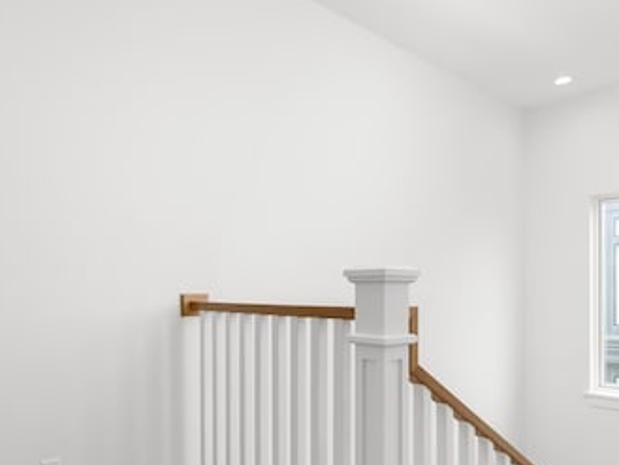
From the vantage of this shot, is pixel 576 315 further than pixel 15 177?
Yes

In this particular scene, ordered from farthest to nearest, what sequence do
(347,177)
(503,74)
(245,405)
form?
(503,74) → (347,177) → (245,405)

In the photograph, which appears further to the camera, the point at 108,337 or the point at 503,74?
the point at 503,74

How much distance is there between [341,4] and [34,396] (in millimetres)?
2427

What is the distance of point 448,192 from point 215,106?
192 cm

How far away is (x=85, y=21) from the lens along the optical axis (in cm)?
196

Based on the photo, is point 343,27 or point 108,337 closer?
point 108,337

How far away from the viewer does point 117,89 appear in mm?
2008

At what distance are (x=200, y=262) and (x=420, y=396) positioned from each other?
1.17 meters

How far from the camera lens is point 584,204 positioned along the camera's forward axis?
156 inches

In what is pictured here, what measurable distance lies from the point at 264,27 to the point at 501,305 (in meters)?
2.72

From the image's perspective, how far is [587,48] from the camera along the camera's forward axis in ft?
11.1

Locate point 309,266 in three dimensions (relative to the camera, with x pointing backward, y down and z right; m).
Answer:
(-2.61, 0.19, 0.00)

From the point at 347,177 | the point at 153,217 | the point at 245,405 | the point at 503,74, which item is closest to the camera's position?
the point at 245,405

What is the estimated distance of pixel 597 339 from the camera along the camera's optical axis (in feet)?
12.7

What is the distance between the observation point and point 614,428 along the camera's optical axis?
3.59m

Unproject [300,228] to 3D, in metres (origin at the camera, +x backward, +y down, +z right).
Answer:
(-2.59, 0.00, -0.05)

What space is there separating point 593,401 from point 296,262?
2.74 meters

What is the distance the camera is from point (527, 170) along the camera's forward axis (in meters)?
4.33

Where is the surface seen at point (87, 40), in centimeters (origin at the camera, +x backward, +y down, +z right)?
(-196, -71, -84)

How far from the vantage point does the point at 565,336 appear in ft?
12.9

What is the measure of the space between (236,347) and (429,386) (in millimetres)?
963

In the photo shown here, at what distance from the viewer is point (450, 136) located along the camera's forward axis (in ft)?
12.0
